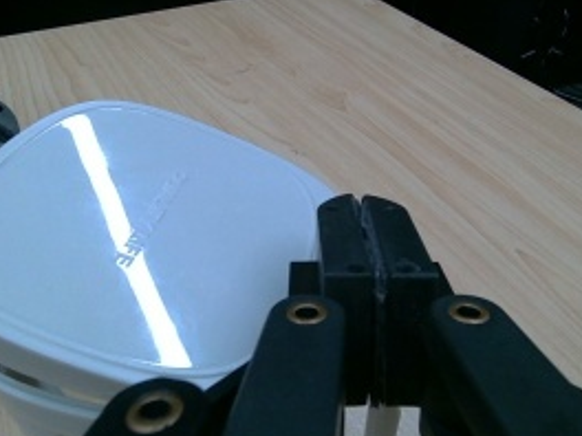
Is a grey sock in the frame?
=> Nope.
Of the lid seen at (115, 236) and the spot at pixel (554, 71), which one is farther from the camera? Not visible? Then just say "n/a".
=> The spot at pixel (554, 71).
